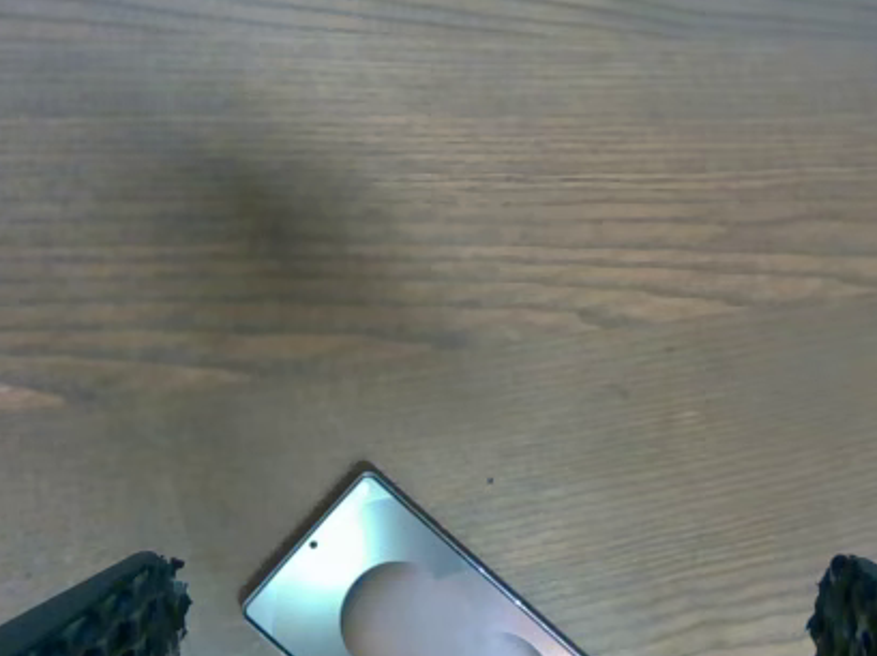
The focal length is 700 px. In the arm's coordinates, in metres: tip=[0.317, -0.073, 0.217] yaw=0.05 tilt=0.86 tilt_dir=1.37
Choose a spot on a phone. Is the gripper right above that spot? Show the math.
Phone: pixel (397, 620)
Where the gripper would land: (360, 607)
Gap right in the picture ≈ 0.016 m
Gap up in the picture ≈ -0.006 m
Picture right, in the arm's axes = (cos(yaw), sin(yaw)) = (cos(0.05), sin(0.05)) = (0.999, 0.050)
Picture up, in the arm's axes = (-sin(yaw), cos(yaw)) = (-0.050, 0.999)
Move = gap right × picture right + gap up × picture up = 0.016 × (0.999, 0.050) + (-0.006) × (-0.050, 0.999) = (0.016, -0.005) m
Goal = tip + move = (0.317, -0.073) + (0.016, -0.005) = (0.333, -0.078) m
Length of the move = √(0.016² + (-0.005)²) = 0.017 m
Lined up (within 0.02 m)? 0.017 < 0.02, so yes
